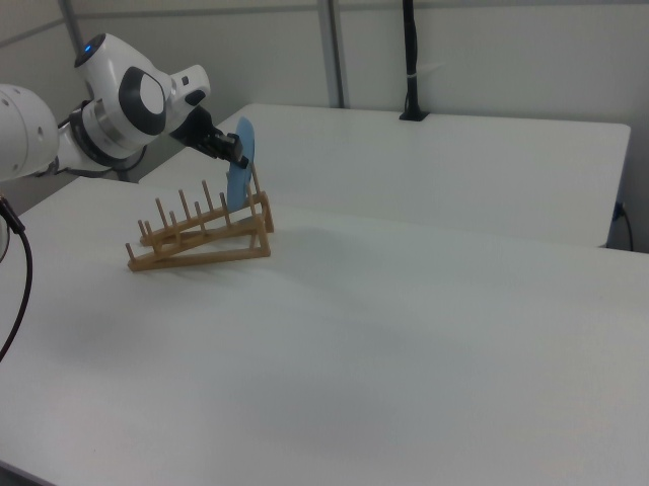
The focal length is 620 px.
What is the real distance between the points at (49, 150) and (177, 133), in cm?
34.3
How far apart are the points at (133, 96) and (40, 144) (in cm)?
21.7
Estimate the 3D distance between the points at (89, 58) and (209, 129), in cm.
23.5
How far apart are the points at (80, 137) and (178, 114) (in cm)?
17.0
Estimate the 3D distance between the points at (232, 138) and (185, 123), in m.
0.09
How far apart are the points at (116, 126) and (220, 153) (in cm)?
25.9
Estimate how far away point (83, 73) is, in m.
0.93
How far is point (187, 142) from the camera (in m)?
1.08
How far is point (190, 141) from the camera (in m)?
1.08
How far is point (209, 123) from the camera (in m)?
1.08
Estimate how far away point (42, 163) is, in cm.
74.4
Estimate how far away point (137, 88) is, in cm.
90.9
